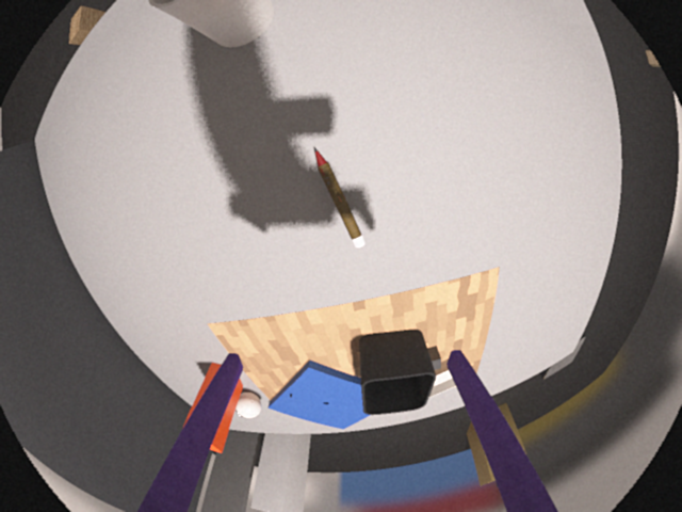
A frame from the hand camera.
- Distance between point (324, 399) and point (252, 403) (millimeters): 150 millimeters
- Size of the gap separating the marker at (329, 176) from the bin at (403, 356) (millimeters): 138 millimeters
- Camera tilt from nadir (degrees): 27 degrees
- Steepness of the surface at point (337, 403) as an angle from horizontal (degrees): 0 degrees
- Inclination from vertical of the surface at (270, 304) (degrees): 90 degrees
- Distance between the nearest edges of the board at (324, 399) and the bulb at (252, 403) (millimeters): 17 millimeters
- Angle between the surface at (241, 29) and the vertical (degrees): 0 degrees
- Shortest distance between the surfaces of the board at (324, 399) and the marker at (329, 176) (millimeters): 211 millimeters
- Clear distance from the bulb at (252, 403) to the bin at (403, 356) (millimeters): 231 millimeters
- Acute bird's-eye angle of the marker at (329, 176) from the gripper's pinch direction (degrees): 67 degrees
